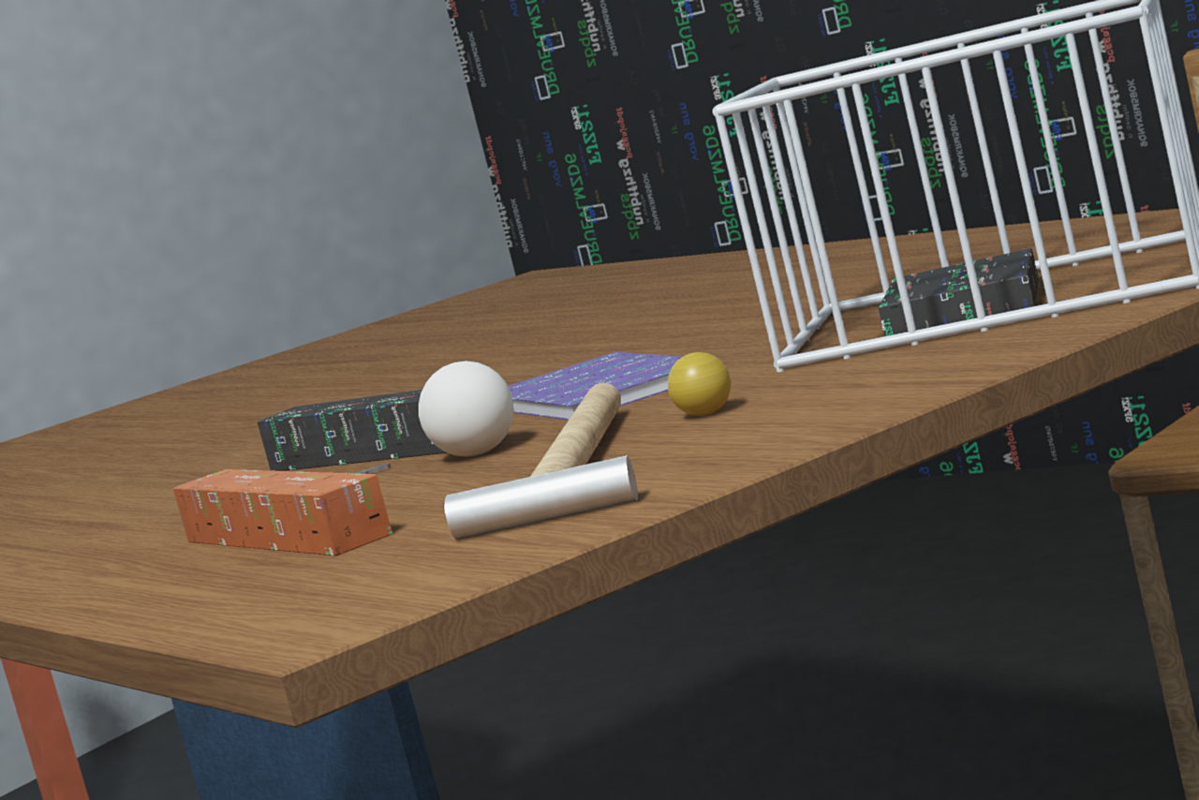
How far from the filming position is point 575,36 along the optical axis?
4988 mm

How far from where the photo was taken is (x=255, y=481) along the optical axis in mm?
1528

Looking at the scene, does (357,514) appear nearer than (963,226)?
Yes

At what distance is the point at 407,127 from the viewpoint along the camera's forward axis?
5.054m

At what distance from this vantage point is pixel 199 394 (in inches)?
95.25

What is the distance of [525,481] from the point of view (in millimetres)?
1371

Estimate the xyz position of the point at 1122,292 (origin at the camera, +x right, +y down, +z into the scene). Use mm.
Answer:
(357, -73, 1605)

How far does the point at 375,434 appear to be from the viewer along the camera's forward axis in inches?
68.04

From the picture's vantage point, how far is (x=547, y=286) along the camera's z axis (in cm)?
261.0

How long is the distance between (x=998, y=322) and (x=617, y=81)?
3.388m

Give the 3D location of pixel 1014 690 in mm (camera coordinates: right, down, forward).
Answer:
(587, 411, 3324)

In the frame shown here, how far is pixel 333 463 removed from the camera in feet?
5.781

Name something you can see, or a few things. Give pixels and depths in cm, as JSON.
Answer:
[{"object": "hammer", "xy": [553, 478], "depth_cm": 136.6}, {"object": "box", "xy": [346, 432], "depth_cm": 174.5}]

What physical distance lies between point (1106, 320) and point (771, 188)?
309 mm

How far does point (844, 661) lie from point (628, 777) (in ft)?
1.523

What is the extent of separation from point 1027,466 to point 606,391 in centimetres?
308.8

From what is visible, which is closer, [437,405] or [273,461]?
[437,405]

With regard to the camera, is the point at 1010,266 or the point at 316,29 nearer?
the point at 1010,266
